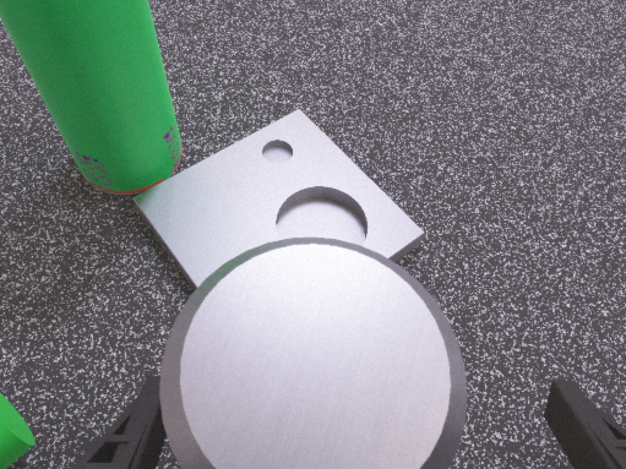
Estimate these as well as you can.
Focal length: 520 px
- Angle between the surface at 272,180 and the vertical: 90 deg
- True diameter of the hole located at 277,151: 0.016 m
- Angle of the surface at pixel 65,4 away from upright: 0 deg
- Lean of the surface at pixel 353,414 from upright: 90 deg
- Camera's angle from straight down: 31 deg
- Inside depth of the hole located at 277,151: 0.005 m
